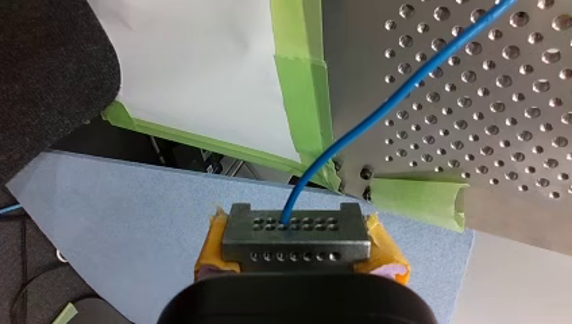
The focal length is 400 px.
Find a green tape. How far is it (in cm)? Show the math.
Pixel: (417, 199)
Edge pixels: (371, 200), (455, 207)
Size in the image = sqrt((455 - 371)^2 + (207 - 200)^2) = 84 px
Physical size: about 7.8 cm
Depth = focal length * physical size / size in the image = 400 * 7.8 / 84 = 37.1 cm
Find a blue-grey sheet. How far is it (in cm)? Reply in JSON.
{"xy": [122, 212], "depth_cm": 55.8}
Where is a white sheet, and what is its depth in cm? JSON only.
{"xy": [193, 45], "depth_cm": 35.8}
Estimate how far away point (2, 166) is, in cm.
43.0
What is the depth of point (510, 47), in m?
0.233
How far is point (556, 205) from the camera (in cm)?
29.9
